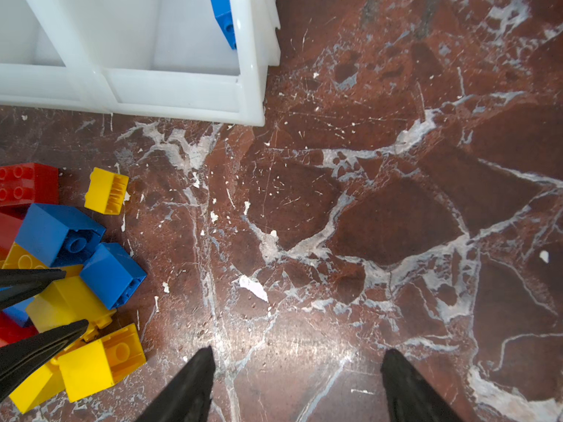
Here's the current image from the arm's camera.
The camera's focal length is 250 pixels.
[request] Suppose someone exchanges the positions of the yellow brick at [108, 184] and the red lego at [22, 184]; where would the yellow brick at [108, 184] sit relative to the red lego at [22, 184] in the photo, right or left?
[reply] left
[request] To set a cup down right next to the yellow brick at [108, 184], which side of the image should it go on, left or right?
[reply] left
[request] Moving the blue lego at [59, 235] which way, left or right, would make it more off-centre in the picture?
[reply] left
